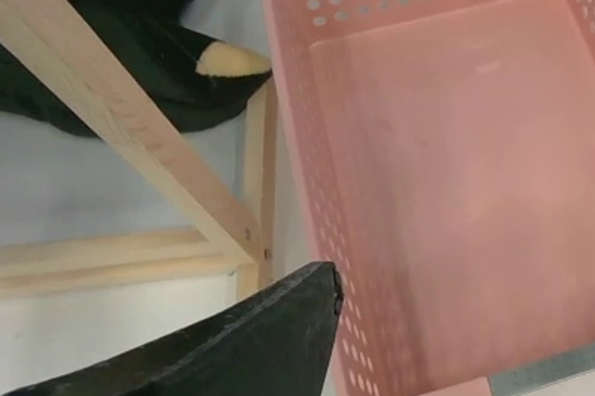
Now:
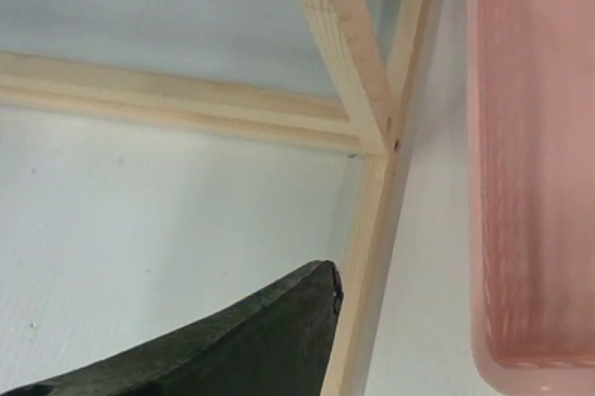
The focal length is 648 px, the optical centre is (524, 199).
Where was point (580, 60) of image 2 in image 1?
[416, 140]
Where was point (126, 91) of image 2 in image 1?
[6, 269]
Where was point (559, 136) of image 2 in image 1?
[411, 208]
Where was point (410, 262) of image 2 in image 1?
hidden
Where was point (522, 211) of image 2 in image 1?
[391, 281]
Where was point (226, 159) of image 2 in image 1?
[116, 306]
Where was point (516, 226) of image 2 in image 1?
[388, 295]
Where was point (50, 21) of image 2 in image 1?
out of view
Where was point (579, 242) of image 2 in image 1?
[447, 294]
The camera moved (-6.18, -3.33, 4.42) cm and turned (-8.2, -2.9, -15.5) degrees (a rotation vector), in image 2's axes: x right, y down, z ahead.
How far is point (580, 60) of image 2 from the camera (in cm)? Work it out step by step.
In image 1: (416, 140)
Lens distortion: small
Without the rotation = (416, 140) rotated by (8.2, 2.9, 15.5) degrees = (479, 23)
Parallax in x = 479 - 580 = -101 px
Pixels from centre = 479 - 524 = -45 px
Depth = (focal length * move right - pixels from centre * move ahead) / parallax = (648 * (-6.18) - (-45) * 4.42) / (-101) = (-4004.64 - (-198.9)) / (-101) = -3805.74 / (-101) = 37.7 cm
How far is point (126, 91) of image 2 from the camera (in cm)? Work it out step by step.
In image 1: (6, 269)
Lens distortion: too large to triangulate
Depth: about 30.9 cm
